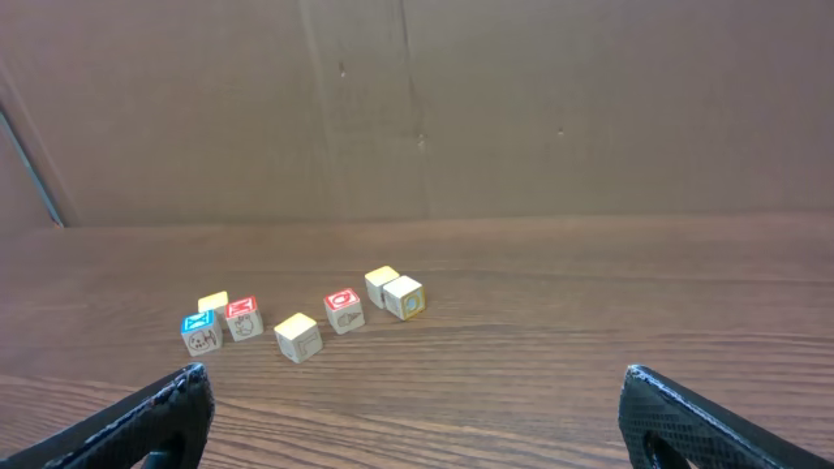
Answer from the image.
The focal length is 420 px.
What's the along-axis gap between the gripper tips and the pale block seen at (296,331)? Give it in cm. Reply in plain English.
Estimated 24.5 cm.
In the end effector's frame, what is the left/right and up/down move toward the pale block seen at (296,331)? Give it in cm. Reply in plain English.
Move the gripper 11.0 cm left and 17.4 cm down.
